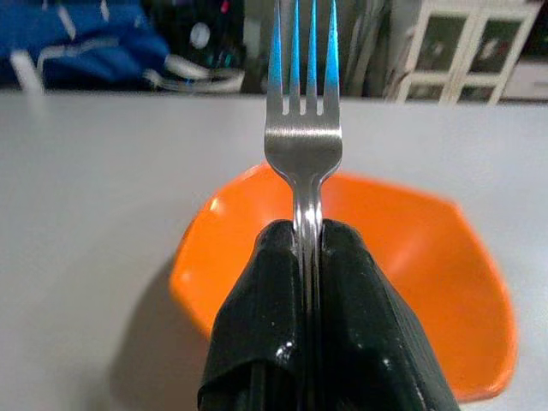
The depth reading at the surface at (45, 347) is 19.7 cm.
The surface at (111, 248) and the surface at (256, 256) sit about 22.4 cm from each other.
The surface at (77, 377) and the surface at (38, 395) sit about 1.8 cm from each other.
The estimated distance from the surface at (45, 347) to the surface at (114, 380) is 4.8 cm.
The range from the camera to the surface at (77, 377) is 18.5 cm.
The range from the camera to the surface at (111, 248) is 26.4 cm.
